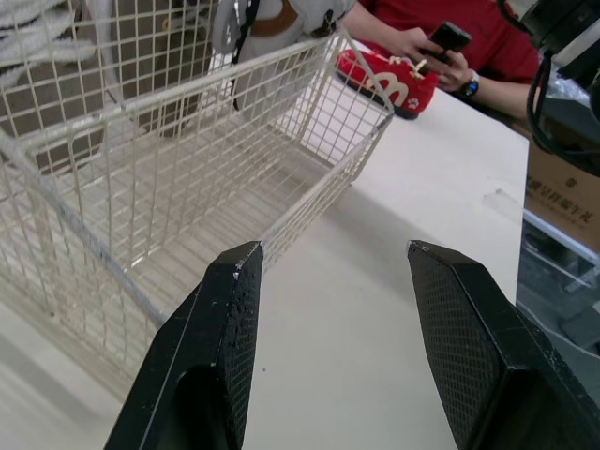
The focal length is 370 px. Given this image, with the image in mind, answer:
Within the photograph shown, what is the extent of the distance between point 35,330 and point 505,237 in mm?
446

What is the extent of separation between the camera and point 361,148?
0.272 metres

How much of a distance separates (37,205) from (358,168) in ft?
0.847

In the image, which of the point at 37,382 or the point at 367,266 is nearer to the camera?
the point at 37,382

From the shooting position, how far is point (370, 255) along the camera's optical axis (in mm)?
323

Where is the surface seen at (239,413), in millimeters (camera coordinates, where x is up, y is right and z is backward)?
(-35, -12, -68)

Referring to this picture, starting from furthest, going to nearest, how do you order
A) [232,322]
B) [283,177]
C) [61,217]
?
1. [283,177]
2. [61,217]
3. [232,322]

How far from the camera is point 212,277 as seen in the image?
7.3 cm

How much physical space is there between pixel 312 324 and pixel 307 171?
0.551 feet

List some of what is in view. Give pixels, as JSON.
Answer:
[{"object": "phone", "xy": [450, 37]}]

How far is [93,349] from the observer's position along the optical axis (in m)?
0.198

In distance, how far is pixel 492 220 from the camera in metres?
0.441

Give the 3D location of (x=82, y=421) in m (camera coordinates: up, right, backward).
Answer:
(-0.096, -0.108, -0.177)

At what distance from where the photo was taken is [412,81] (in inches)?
19.58

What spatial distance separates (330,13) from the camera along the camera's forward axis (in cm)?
24.9

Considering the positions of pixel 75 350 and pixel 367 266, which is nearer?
pixel 75 350

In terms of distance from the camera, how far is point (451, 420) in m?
0.074

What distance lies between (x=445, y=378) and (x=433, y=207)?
356 millimetres
